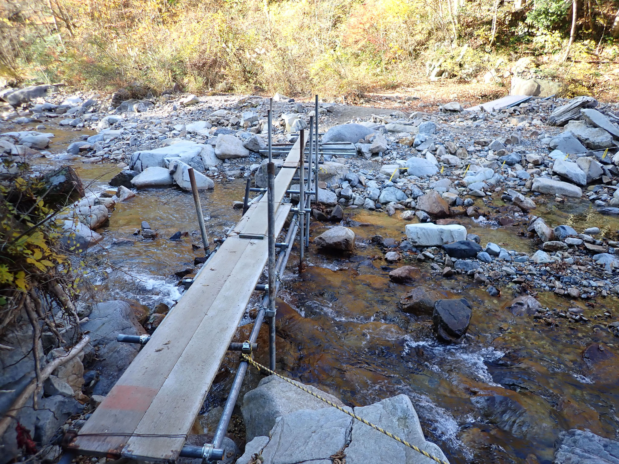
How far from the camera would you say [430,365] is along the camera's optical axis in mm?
4137

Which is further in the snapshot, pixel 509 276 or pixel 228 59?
pixel 228 59

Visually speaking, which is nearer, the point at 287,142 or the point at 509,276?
the point at 509,276

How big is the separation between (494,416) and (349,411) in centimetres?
190

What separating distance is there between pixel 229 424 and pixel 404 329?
2.42 meters

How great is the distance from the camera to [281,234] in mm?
6938

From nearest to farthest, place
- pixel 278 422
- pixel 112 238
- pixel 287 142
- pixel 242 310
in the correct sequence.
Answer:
pixel 278 422 < pixel 242 310 < pixel 112 238 < pixel 287 142

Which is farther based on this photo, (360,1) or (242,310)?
(360,1)

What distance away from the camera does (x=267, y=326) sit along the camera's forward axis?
4621mm

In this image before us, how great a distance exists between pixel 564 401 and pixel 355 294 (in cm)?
260

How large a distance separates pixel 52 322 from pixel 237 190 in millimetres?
6019

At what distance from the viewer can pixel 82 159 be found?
416 inches

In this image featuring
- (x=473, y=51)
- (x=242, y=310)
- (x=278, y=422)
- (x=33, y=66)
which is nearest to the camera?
(x=278, y=422)

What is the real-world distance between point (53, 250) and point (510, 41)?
20032mm

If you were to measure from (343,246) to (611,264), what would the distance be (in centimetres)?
406

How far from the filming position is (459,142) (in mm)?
10320

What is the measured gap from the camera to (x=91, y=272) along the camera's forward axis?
215 inches

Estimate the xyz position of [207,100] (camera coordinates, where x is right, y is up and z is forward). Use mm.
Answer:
(-4131, 5303, 15031)

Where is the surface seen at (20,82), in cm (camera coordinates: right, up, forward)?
(-264, 137, 340)

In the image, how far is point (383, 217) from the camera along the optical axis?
7.59 metres

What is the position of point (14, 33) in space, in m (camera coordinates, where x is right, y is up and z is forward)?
(-2.36, 1.59, 2.98)

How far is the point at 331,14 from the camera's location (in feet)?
55.9

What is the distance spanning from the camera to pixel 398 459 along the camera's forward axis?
2.20 meters
